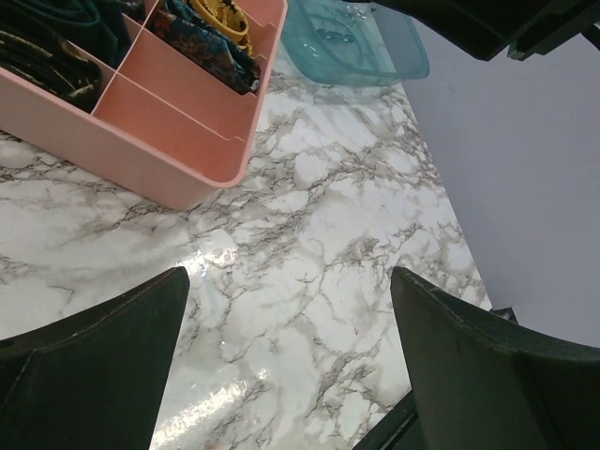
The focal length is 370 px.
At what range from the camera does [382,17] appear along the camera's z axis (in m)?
0.788

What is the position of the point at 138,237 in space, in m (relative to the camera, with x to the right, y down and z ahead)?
(-0.145, 0.007, 0.324)

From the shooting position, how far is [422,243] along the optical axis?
641 mm

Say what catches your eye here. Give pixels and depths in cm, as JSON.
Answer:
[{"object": "tray", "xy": [356, 41], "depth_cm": 71.8}]

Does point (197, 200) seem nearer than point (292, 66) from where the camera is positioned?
Yes

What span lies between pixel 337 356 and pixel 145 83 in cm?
36.3

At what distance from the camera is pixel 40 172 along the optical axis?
28.9cm

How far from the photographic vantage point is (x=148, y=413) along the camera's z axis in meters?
0.113

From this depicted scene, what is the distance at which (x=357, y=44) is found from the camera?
2.341 ft

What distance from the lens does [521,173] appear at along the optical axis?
70.8cm

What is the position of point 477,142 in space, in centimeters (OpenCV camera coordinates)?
(36.0, -18.0, 75.0)

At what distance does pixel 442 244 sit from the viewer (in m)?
0.689

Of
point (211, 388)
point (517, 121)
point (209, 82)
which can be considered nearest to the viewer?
point (211, 388)

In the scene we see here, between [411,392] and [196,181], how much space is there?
408mm

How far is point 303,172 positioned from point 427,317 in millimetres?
403

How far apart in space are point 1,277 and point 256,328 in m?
0.214

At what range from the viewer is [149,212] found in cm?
33.8

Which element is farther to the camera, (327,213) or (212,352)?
(327,213)
